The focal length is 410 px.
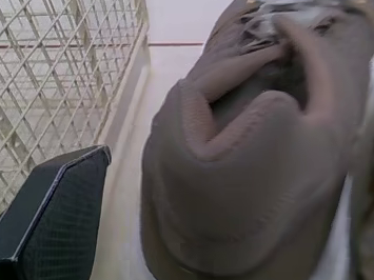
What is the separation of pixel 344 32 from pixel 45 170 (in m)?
0.130

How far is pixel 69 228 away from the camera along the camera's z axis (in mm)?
77

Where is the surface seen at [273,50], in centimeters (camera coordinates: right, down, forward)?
(2.9, -3.0, 13.7)

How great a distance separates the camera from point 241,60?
0.429 ft

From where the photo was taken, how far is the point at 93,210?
90mm

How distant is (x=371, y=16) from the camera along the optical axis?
17.7cm

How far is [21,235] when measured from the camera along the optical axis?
0.209ft

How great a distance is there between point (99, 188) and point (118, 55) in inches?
6.63

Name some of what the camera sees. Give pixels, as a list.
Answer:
- brown shoe (260,152)

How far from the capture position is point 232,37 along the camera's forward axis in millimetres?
155

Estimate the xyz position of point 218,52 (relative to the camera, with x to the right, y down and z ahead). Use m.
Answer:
(0.012, -0.033, 0.152)

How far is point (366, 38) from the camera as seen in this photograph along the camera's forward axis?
0.170 m

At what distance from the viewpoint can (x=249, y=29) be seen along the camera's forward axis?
152 mm

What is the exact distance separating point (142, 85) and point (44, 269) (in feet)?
0.629
